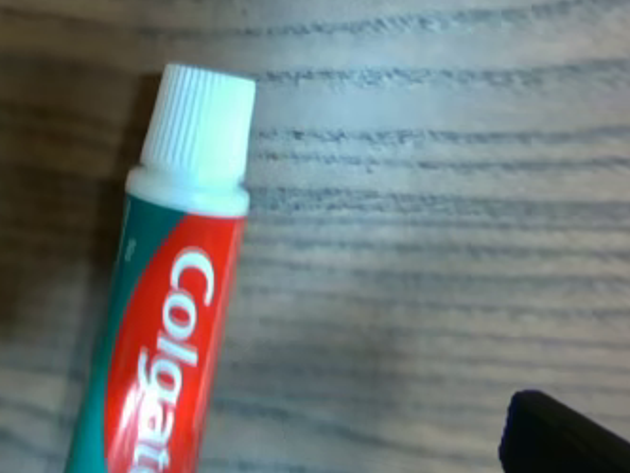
Please find the distance between the tube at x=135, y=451 and the gripper's fingertips.
=> 1.8 centimeters.
